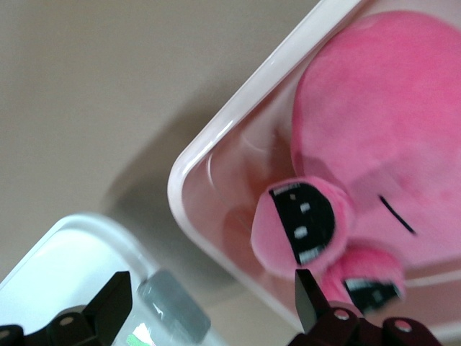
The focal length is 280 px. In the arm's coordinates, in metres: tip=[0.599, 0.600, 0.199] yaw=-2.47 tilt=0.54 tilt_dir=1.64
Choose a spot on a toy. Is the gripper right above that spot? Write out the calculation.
Toy: at (374, 122)
Going straight down, the gripper lands at: (274, 143)
Error right in the image: about 0.074 m
Error up in the image: about 0.079 m
Image right, in the arm's axes = (cos(yaw), sin(yaw)) = (cos(-2.47), sin(-2.47)) = (-0.783, -0.622)
Image up, in the arm's axes = (-sin(yaw), cos(yaw)) = (0.622, -0.783)
Move = error right * image right + error up * image up = 0.074 * (-0.783, -0.622) + 0.079 * (0.622, -0.783) = (-0.009, -0.108) m
New position = tip + move = (0.599, 0.600) + (-0.009, -0.108) = (0.590, 0.492) m
Distance to move = sqrt((-0.009)^2 + (-0.108)^2) = 0.108 m
Lined up (within 0.02 m)? 0.108 >= 0.02, so no
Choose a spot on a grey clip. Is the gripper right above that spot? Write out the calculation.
Grey clip: at (172, 305)
Going straight down, the gripper lands at: (274, 143)
Error right in the image: about -0.066 m
Error up in the image: about -0.120 m
Image right, in the arm's axes = (cos(yaw), sin(yaw)) = (cos(-2.47), sin(-2.47)) = (-0.783, -0.622)
Image up, in the arm's axes = (-sin(yaw), cos(yaw)) = (0.622, -0.783)
Move = error right * image right + error up * image up = -0.066 * (-0.783, -0.622) + (-0.120) * (0.622, -0.783) = (-0.023, 0.135) m
New position = tip + move = (0.599, 0.600) + (-0.023, 0.135) = (0.576, 0.735) m
Distance to move = sqrt((-0.023)^2 + 0.135^2) = 0.137 m
Lined up (within 0.02 m)? 0.137 >= 0.02, so no
